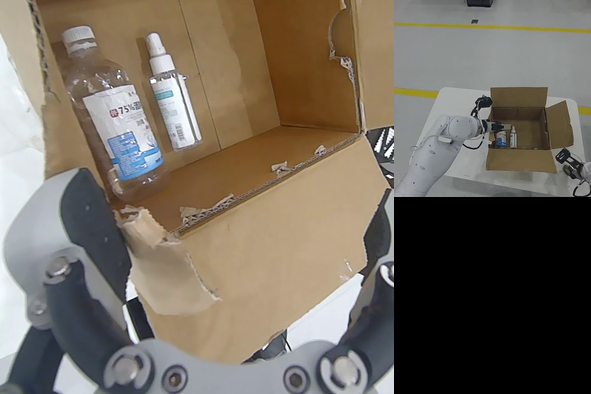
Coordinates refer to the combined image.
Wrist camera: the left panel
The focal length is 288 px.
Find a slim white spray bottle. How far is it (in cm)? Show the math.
Position in the image: (171, 97)
Opposite edges: (153, 32), (188, 148)
Span in the image = √((188 - 153)² + (148 - 32)²) = 121 px
Physical span ≈ 13.7 cm
Distance from the camera = focal length · physical span / span in the image = 288 · 13.7 / 121 = 32.6 cm
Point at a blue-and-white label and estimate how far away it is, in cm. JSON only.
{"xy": [120, 128], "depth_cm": 28.3}
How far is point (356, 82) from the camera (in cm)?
32.2
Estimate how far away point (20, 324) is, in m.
0.333
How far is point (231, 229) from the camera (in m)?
0.254
